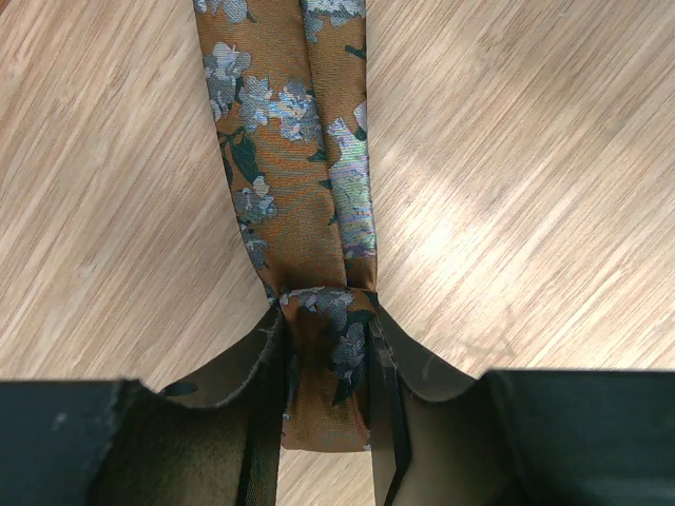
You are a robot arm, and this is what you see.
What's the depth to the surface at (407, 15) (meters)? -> 0.13 meters
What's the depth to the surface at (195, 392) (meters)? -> 0.07 meters
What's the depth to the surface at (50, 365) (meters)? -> 0.16 meters
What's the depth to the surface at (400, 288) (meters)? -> 0.15 meters
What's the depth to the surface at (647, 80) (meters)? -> 0.13 meters
